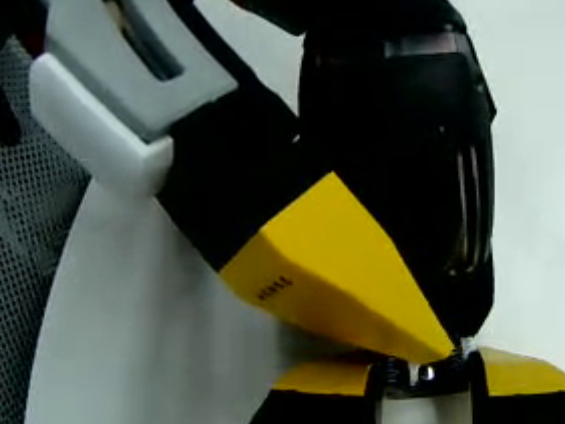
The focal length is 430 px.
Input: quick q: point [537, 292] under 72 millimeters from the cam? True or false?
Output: False
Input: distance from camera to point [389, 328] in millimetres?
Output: 80
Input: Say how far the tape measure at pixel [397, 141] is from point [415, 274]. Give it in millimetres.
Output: 31
